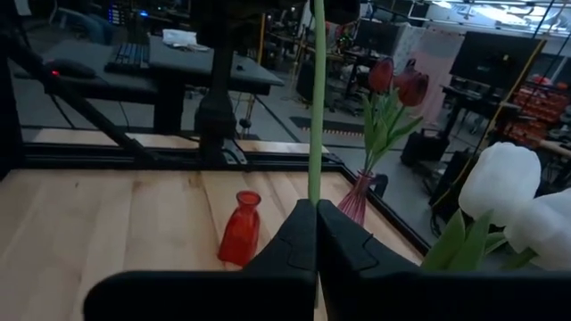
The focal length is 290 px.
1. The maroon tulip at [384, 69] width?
Approx. 3.3 centimetres
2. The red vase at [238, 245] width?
Approx. 4.8 centimetres
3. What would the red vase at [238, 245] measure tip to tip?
Approx. 11.3 centimetres
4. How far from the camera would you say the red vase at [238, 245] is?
Approx. 43.2 centimetres
